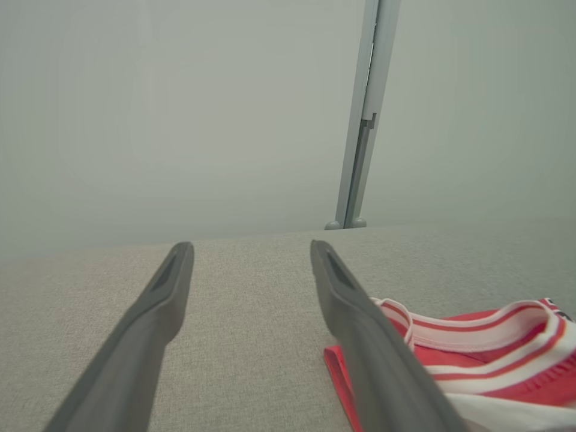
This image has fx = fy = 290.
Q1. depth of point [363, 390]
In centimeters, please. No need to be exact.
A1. 7

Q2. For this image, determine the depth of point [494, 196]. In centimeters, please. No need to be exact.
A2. 88

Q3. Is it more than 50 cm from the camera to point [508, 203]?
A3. Yes

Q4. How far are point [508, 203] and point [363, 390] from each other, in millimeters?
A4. 1040

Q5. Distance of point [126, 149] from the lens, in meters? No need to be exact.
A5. 0.57

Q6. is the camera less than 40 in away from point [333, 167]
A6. Yes

